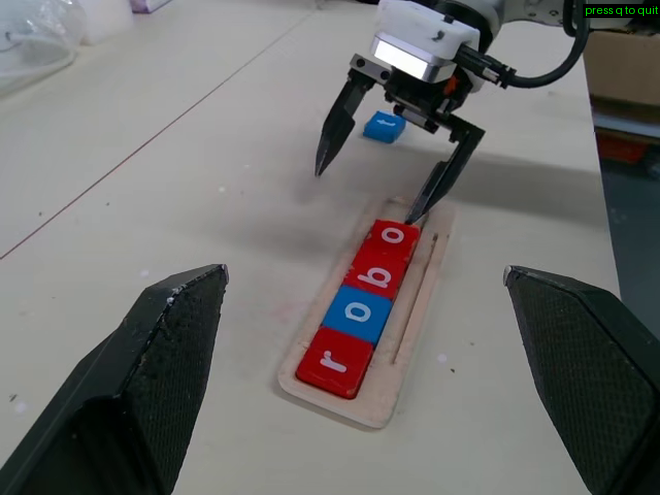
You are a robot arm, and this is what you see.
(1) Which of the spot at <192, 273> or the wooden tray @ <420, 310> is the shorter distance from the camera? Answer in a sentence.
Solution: Of the spot at <192, 273> and the wooden tray @ <420, 310>, the shallower in depth is the spot at <192, 273>.
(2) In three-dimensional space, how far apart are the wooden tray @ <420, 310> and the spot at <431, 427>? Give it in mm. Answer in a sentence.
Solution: distance from the wooden tray @ <420, 310> to the spot at <431, 427> is roughly 65 millimetres
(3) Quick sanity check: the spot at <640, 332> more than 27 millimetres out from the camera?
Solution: yep
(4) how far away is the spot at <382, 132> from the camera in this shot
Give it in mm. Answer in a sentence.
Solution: The z-distance from the camera to the spot at <382, 132> is 354 millimetres.
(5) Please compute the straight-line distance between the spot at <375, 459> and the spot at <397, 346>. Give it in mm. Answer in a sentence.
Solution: The spot at <375, 459> and the spot at <397, 346> are 59 millimetres apart.
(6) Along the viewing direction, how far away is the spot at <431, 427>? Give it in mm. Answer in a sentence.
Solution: The spot at <431, 427> lies at roughly 185 millimetres from the camera.
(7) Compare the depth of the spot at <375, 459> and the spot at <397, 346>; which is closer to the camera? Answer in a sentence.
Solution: Between the spot at <397, 346> and the spot at <375, 459>, the nearer to the camera turns out to be the spot at <375, 459>.
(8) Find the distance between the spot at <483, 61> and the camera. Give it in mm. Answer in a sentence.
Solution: The spot at <483, 61> has a depth from the camera of 211 millimetres.
